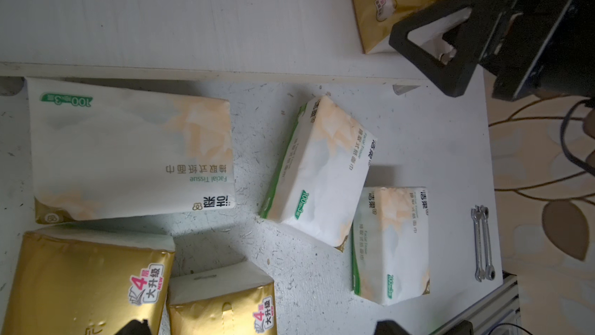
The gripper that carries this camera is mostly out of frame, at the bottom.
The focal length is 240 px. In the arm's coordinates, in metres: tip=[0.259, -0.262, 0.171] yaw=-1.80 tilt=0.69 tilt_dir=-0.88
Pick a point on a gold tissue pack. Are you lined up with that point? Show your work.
Gold tissue pack: at (220, 302)
Spot straight below the gripper: (191, 261)
Error right in the picture: about 0.008 m
Error up in the picture: about -0.018 m
Picture right, in the arm's axes = (cos(yaw), sin(yaw)) = (cos(-1.80), sin(-1.80)) = (-0.227, -0.974)
Picture up, in the arm's axes = (-sin(yaw), cos(yaw)) = (0.974, -0.227)
Move = error right * picture right + error up * picture up = 0.008 * (-0.227, -0.974) + (-0.018) * (0.974, -0.227) = (-0.019, -0.004) m
Target = tip + move = (0.259, -0.262) + (-0.019, -0.004) = (0.240, -0.266) m
Distance to move = sqrt((-0.019)^2 + (-0.004)^2) = 0.019 m
Lined up (within 0.02 m)? 0.019 < 0.02, so yes
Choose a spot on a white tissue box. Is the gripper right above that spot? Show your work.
White tissue box: at (133, 152)
Spot straight below the gripper: (191, 261)
Error right in the picture: about -0.052 m
Error up in the picture: about 0.085 m
Picture right, in the arm's axes = (cos(yaw), sin(yaw)) = (cos(-1.80), sin(-1.80)) = (-0.227, -0.974)
Picture up, in the arm's axes = (-sin(yaw), cos(yaw)) = (0.974, -0.227)
Move = error right * picture right + error up * picture up = -0.052 * (-0.227, -0.974) + 0.085 * (0.974, -0.227) = (0.095, 0.031) m
Target = tip + move = (0.259, -0.262) + (0.095, 0.031) = (0.354, -0.231) m
Distance to move = sqrt(0.095^2 + 0.031^2) = 0.100 m
Lined up (within 0.02 m)? 0.100 >= 0.02, so no
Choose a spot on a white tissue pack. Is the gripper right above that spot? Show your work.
White tissue pack: at (321, 173)
Spot straight below the gripper: (191, 261)
Error right in the picture: about 0.112 m
Error up in the picture: about 0.082 m
Picture right, in the arm's axes = (cos(yaw), sin(yaw)) = (cos(-1.80), sin(-1.80)) = (-0.227, -0.974)
Picture up, in the arm's axes = (-sin(yaw), cos(yaw)) = (0.974, -0.227)
Move = error right * picture right + error up * picture up = 0.112 * (-0.227, -0.974) + 0.082 * (0.974, -0.227) = (0.054, -0.128) m
Target = tip + move = (0.259, -0.262) + (0.054, -0.128) = (0.313, -0.390) m
Distance to move = sqrt(0.054^2 + (-0.128)^2) = 0.139 m
Lined up (within 0.02 m)? 0.139 >= 0.02, so no
